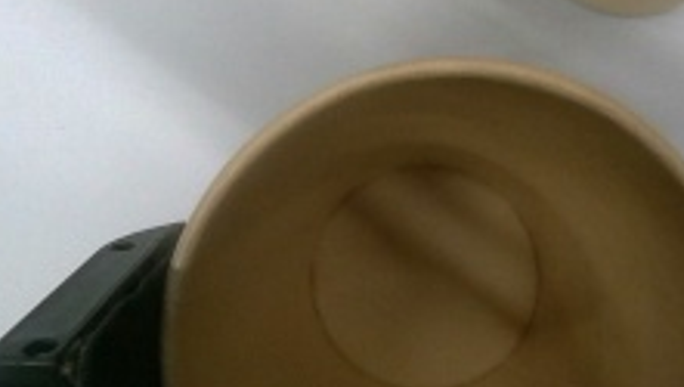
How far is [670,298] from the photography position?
0.087 m

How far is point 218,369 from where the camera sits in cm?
9.1

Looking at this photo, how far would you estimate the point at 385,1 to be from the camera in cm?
16.3

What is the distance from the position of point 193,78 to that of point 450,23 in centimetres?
6.3

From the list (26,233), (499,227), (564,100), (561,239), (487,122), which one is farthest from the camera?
(26,233)

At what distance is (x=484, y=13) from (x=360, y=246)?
2.46 inches

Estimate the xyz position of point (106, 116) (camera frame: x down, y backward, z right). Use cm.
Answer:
(-1.9, -16.8, -5.7)

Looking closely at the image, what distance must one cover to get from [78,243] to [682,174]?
0.142 meters

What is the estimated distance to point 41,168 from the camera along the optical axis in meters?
0.170

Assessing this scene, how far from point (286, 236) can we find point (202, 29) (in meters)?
0.069

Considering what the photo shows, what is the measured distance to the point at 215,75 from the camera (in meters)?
0.166

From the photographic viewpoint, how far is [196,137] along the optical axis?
16.7 cm

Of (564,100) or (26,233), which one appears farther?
(26,233)

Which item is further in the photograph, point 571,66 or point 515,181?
point 571,66

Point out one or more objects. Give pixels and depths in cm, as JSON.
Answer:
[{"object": "cup", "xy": [462, 329], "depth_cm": 15.4}]

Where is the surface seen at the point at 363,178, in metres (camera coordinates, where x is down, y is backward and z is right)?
(-0.003, -0.148, 0.005)

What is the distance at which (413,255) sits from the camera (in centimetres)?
15.5

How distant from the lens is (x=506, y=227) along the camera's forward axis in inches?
5.90
